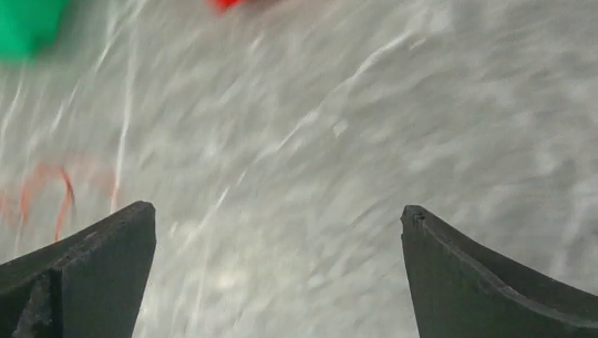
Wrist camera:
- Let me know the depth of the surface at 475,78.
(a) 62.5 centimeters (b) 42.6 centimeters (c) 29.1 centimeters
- c
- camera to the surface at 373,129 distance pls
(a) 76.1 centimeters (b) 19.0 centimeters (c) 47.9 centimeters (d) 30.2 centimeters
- d
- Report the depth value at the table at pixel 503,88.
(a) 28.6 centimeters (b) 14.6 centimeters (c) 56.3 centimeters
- a
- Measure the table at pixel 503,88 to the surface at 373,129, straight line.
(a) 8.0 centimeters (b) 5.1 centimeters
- a
